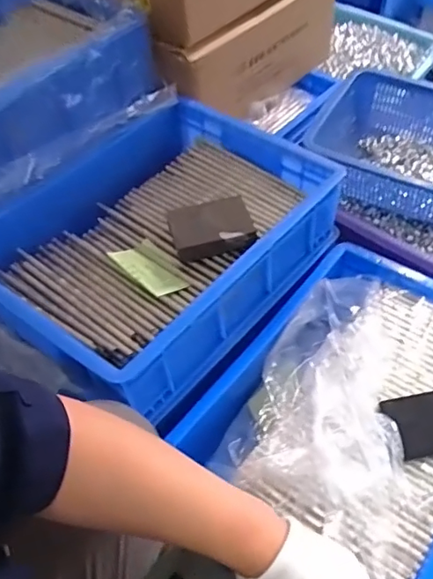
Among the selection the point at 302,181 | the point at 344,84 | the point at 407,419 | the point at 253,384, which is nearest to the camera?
the point at 407,419

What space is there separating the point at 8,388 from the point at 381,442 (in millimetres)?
388

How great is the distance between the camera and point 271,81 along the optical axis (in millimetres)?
943

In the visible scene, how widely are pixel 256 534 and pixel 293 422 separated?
0.23 meters

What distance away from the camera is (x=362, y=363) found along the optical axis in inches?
23.34

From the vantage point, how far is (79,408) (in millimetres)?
378

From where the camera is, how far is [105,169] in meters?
0.75

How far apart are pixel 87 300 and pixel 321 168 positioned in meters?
0.34

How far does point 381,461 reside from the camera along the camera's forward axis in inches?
21.33

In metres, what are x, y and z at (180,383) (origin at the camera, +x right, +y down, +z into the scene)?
(-0.040, 0.108, 0.612)

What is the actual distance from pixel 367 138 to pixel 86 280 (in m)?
0.55

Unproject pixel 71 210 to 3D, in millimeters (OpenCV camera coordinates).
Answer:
(-182, -98, 716)

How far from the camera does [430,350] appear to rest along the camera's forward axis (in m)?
0.64

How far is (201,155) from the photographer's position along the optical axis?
30.76 inches

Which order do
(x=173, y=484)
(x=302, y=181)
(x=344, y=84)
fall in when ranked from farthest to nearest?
(x=344, y=84) → (x=302, y=181) → (x=173, y=484)

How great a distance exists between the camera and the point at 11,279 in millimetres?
660

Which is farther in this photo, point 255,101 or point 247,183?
point 255,101

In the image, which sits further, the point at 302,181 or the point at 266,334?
the point at 302,181

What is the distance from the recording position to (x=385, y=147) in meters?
0.91

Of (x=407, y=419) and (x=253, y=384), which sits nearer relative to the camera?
(x=407, y=419)

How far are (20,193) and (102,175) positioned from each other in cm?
11.0

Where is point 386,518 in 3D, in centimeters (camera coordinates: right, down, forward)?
(17.2, 23.1, 51.3)

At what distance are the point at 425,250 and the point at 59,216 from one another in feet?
1.72
